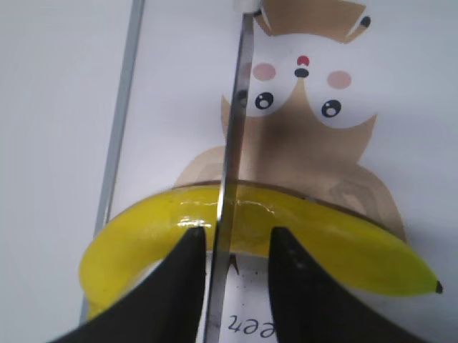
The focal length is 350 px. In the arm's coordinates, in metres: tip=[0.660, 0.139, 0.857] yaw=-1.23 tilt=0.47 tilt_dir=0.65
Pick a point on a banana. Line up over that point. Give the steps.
Banana: pixel (365, 257)
Where the gripper would land: (250, 238)
Error right in the picture ≈ 0.052 m
Error up in the picture ≈ -0.007 m
Picture right, in the arm's axes = (cos(yaw), sin(yaw)) = (cos(-1.23), sin(-1.23)) = (0.334, -0.942)
Picture up, in the arm's axes = (-sin(yaw), cos(yaw)) = (0.942, 0.334)
Move = error right × picture right + error up × picture up = 0.052 × (0.334, -0.942) + (-0.007) × (0.942, 0.334) = (0.011, -0.051) m
Target = tip + move = (0.660, 0.139) + (0.011, -0.051) = (0.671, 0.088) m
Distance to move = √(0.011² + (-0.051)²) = 0.052 m
Already lined up (within 0.02 m)? 0.052 ≥ 0.02, so no
